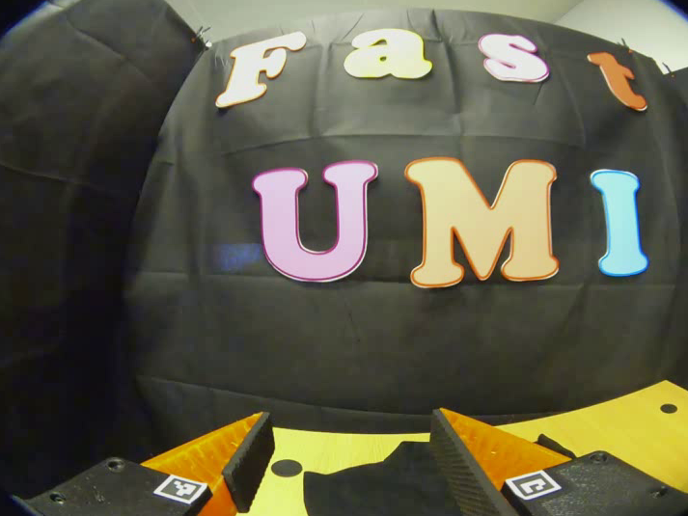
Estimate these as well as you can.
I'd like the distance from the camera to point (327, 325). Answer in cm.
62.7 centimeters.
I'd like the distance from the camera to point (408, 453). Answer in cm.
38.9 centimeters.
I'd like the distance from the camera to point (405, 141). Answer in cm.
61.4 centimeters.
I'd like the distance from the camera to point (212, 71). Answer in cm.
78.5 centimeters.
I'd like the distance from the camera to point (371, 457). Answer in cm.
40.9 centimeters.
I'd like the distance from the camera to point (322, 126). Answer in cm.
66.8 centimeters.
